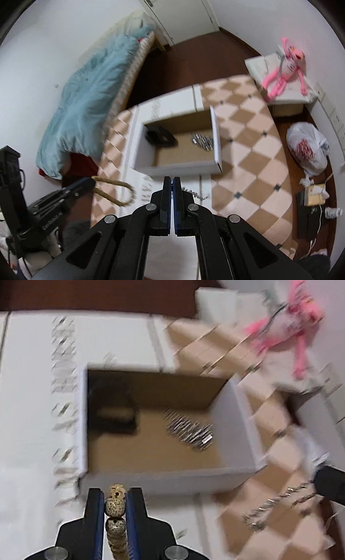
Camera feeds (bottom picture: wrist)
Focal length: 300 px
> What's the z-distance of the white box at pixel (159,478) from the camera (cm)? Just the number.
25.0
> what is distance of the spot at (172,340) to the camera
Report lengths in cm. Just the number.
44.6
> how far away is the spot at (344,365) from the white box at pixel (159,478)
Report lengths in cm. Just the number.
79.2
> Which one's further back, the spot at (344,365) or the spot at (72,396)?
spot at (344,365)
